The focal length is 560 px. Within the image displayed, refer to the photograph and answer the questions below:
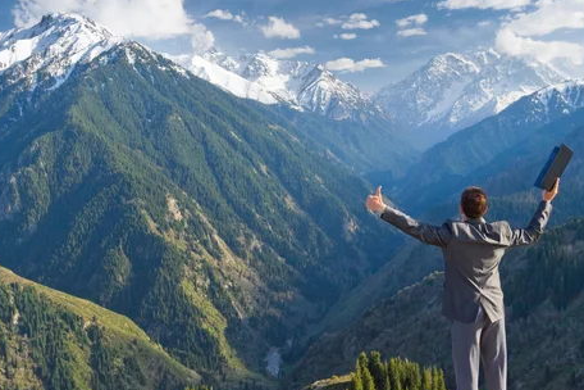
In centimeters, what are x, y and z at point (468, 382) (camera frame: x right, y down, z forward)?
(484, 521, 1563)

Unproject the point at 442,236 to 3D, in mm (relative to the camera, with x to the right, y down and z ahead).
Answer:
(3903, 1100, 14783)

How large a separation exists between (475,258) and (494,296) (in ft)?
4.44

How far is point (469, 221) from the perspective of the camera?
15.5 m

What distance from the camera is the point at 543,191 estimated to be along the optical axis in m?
17.1

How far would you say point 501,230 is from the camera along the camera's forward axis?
50.1 ft

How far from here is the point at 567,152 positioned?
52.6 ft

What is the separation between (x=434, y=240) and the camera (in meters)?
14.7

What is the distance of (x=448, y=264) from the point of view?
50.8 ft

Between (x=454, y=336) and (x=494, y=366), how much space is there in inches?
64.3

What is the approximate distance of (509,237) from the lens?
1537 centimetres

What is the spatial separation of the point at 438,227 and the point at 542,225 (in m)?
3.25

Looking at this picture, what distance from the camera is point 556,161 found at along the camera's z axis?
1617 centimetres

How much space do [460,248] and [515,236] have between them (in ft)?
6.10

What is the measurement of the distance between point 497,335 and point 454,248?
295 centimetres

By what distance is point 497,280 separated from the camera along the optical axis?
1560 centimetres

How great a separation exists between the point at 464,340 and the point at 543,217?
4261mm

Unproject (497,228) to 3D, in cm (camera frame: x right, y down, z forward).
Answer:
(545, 92, 1517)
